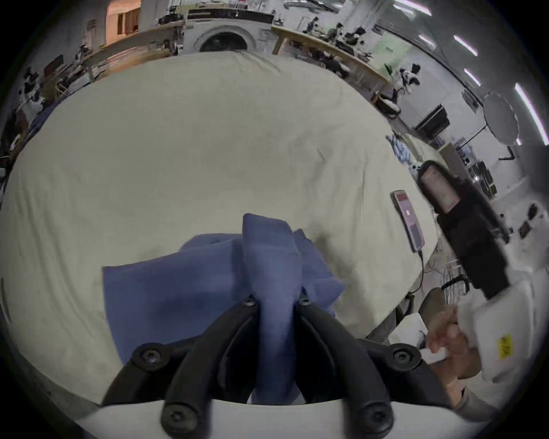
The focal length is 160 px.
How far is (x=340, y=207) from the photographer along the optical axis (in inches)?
10.06

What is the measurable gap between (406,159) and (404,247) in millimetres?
415

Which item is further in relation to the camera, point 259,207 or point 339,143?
point 339,143

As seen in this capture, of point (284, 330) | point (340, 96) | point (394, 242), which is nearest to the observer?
point (284, 330)

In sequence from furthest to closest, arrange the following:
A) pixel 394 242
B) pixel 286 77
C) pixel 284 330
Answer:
pixel 286 77, pixel 394 242, pixel 284 330

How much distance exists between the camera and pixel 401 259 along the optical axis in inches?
10.64

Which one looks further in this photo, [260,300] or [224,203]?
[224,203]

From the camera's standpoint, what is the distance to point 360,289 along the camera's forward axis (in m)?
0.216

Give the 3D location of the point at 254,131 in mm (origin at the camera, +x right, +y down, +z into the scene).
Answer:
(-36, -160, 264)

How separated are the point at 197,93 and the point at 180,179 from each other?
0.253 m

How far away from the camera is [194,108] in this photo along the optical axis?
24.9 centimetres

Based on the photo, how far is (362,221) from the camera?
0.263m

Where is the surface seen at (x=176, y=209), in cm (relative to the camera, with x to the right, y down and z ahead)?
(-12.1, -1.3, 17.8)

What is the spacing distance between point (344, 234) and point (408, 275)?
0.687 feet

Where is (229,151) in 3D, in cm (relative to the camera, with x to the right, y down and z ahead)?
(-7.0, -10.6, 23.2)

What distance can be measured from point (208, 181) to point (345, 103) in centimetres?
58.8

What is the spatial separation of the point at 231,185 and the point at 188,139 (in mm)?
116

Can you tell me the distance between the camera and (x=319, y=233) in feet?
0.738

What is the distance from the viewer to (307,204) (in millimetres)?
237

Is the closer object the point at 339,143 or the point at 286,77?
the point at 339,143

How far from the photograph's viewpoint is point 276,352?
0.072 m

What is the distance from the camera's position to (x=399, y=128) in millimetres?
2477

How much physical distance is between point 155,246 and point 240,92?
0.374 metres
